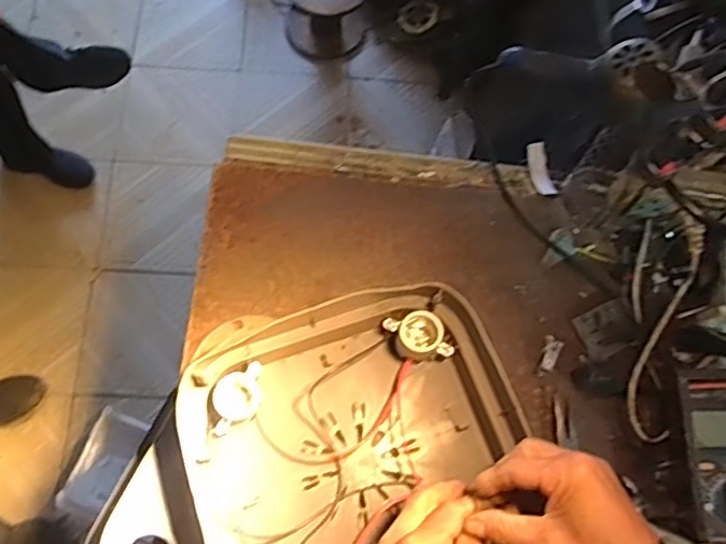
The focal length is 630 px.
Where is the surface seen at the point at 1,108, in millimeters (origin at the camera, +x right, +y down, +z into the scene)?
(-769, -348, 1298)

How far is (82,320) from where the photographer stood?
4.533 ft

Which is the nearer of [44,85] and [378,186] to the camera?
[378,186]

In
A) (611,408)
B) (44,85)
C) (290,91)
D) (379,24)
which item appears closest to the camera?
(611,408)

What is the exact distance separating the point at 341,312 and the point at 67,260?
3.609 feet

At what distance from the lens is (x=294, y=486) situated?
0.543 m

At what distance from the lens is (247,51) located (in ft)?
5.577

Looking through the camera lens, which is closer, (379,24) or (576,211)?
(576,211)

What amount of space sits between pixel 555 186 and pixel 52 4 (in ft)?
4.976

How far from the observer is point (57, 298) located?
1393 millimetres

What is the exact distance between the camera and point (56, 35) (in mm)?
1607

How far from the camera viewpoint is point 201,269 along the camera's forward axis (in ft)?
2.207

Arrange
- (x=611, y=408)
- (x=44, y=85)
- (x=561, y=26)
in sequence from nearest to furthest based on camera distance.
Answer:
1. (x=611, y=408)
2. (x=561, y=26)
3. (x=44, y=85)

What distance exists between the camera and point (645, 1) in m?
0.847

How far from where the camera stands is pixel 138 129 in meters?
1.557

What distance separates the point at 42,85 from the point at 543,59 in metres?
1.132

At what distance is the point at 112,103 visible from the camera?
5.154ft

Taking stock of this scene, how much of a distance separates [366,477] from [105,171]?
4.014 feet

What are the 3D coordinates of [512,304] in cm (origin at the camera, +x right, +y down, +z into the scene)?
(16.2, 3.5, 70.7)

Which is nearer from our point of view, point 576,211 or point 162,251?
point 576,211

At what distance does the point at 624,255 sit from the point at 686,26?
293mm

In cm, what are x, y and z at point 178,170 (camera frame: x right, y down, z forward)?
(-45.4, -24.8, 152.4)

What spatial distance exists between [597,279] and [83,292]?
112.8 centimetres
